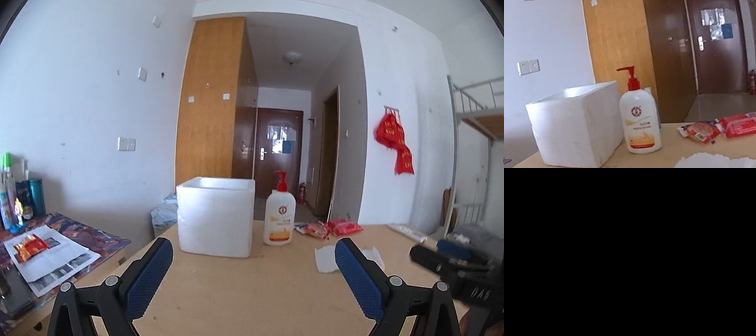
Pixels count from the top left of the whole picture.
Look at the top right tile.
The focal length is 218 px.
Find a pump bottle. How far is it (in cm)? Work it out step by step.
Pixel: (640, 121)
Endpoints: (630, 66), (646, 153)
Span in pixels = sqrt((646 - 630)^2 + (153 - 66)^2) = 88 px
True span ≈ 19.4 cm
Distance = focal length * true span / span in pixels = 218 * 19.4 / 88 = 48.1 cm
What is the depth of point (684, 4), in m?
3.555
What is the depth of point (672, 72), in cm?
231.2
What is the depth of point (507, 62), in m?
1.115
